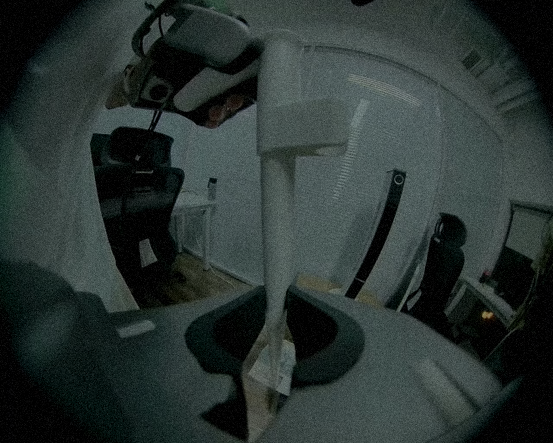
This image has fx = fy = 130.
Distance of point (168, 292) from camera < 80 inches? Yes
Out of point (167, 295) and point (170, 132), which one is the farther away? Point (170, 132)
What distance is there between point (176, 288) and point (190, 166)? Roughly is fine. 48 inches
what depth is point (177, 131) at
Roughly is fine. 40 inches
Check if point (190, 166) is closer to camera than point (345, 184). No
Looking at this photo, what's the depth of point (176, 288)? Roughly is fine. 37 inches
